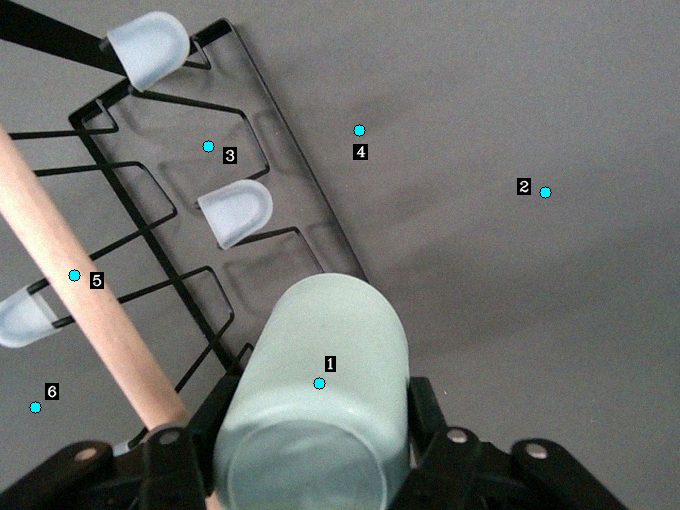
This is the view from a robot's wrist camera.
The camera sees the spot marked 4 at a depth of 0.290 m.
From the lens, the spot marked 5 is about 0.135 m away.
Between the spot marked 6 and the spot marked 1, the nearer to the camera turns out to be the spot marked 1.
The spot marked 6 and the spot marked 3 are 0.271 m apart.
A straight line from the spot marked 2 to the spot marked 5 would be 0.293 m long.
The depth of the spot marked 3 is 0.294 m.
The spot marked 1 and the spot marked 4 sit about 0.212 m from each other.
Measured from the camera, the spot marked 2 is 0.299 m away.
